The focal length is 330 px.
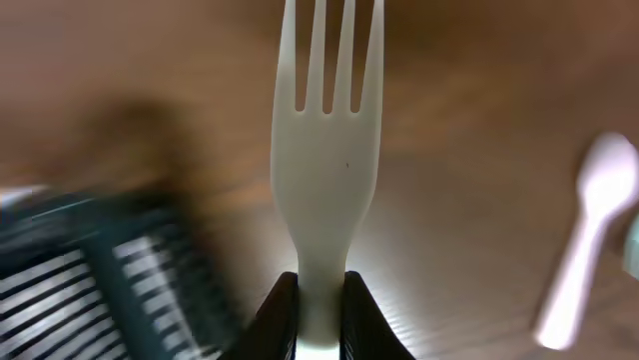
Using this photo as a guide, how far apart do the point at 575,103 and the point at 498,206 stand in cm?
8.7

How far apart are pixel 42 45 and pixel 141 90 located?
92 mm

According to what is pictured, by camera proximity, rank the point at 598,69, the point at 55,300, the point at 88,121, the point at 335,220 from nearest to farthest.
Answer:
1. the point at 335,220
2. the point at 598,69
3. the point at 55,300
4. the point at 88,121

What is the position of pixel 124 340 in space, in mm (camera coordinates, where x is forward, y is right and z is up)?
(277, -166, -140)

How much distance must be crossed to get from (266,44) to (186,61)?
2.54 inches

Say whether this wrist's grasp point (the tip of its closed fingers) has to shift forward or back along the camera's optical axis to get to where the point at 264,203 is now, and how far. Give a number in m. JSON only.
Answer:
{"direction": "forward", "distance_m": 0.161}

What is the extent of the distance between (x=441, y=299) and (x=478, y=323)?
0.03 metres

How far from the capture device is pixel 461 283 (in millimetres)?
246

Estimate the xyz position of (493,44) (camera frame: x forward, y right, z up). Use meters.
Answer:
(0.224, 0.123, 0.093)

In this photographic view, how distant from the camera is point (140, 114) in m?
0.26

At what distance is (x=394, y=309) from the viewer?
0.25 metres

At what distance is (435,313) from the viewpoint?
0.25 metres

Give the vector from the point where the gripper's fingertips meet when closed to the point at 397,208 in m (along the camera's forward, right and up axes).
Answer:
(0.150, 0.061, 0.012)

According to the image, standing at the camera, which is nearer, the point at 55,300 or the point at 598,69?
the point at 598,69

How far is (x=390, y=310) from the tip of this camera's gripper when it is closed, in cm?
18.4

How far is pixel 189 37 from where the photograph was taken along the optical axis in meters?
0.25

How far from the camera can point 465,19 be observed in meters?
0.22

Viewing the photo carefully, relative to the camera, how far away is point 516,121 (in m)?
0.23

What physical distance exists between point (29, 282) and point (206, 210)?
5.11 inches

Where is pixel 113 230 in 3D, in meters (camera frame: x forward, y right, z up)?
(0.269, -0.170, -0.043)

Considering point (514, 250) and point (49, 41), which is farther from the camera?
point (49, 41)

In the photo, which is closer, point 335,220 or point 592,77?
point 335,220

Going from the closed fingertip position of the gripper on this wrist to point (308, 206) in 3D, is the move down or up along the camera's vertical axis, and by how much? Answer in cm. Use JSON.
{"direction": "up", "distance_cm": 2.7}

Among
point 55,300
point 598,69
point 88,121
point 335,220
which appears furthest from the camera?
point 88,121

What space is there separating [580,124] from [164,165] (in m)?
0.31

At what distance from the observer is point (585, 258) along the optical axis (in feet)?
0.77

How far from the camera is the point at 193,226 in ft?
0.87
